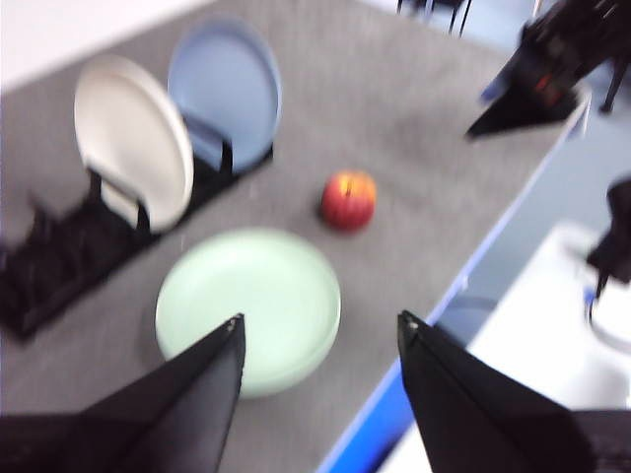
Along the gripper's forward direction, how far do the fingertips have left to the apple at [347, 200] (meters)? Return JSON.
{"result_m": 0.429}
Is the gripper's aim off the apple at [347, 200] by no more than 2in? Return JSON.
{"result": false}
